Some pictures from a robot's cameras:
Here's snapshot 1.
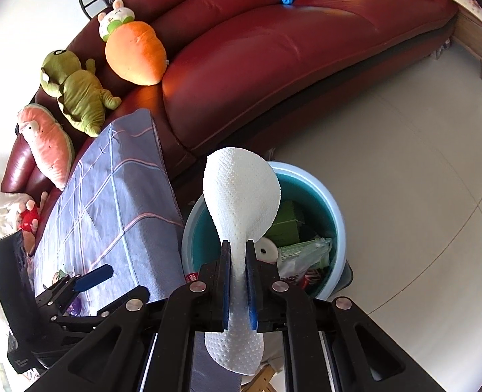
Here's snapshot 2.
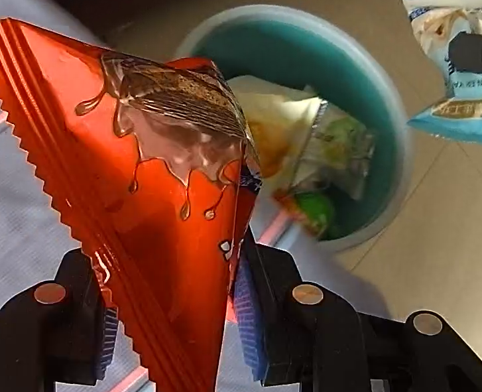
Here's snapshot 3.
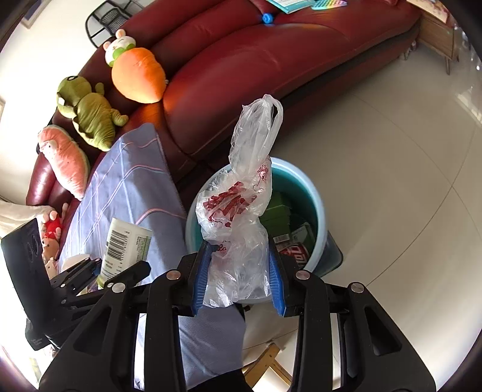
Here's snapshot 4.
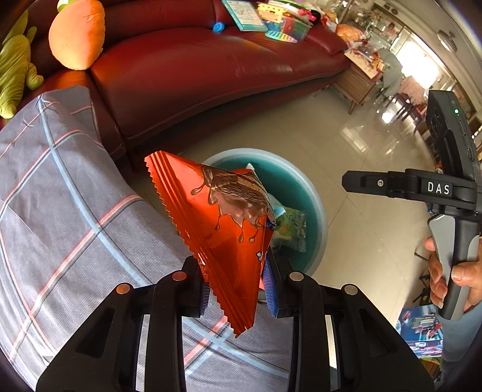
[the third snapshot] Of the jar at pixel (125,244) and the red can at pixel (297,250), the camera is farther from the red can.
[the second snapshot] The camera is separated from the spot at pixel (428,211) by ninety centimetres.
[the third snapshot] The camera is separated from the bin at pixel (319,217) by twenty-three centimetres.
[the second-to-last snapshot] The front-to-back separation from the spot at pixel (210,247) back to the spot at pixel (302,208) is twenty-three centimetres.
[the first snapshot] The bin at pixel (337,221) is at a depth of twenty-two centimetres.
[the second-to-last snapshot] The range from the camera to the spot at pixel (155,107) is sixty-nine centimetres.
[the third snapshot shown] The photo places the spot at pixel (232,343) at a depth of eighteen centimetres.
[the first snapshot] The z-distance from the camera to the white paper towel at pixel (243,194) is thirteen centimetres.
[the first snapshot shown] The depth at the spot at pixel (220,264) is nine centimetres.
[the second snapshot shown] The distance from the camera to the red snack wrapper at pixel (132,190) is eight centimetres.
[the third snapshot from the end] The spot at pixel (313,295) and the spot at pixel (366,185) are thirty-one centimetres apart.
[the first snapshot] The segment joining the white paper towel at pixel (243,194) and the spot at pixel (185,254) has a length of twenty centimetres.
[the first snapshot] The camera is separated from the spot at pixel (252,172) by fourteen centimetres.
